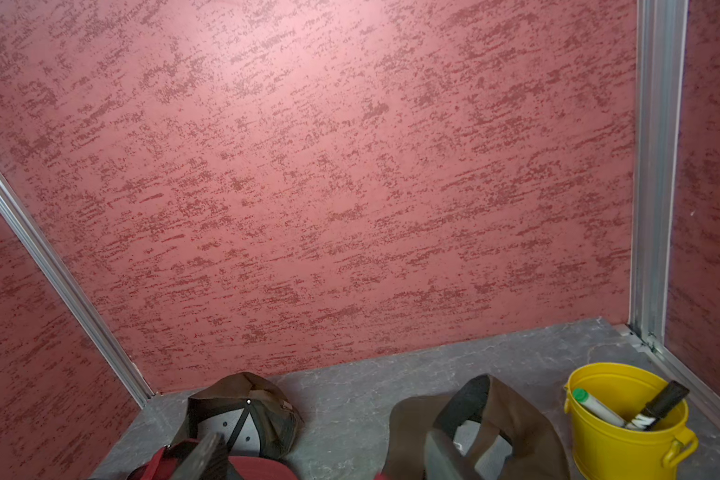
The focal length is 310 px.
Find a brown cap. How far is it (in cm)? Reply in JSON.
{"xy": [242, 409], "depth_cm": 66.7}
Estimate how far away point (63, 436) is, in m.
0.740
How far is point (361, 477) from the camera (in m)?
0.495
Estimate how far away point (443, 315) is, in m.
0.641
